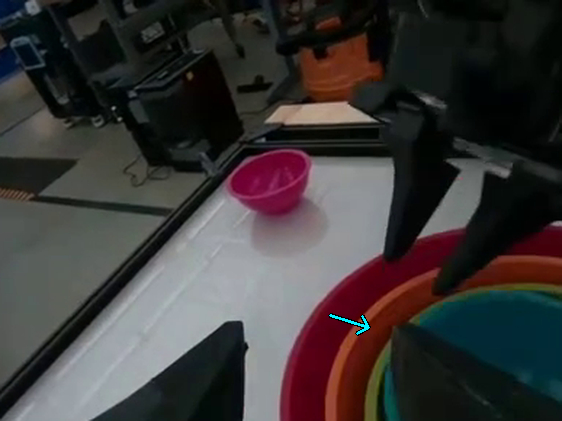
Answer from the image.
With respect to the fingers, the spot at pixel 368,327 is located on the right.
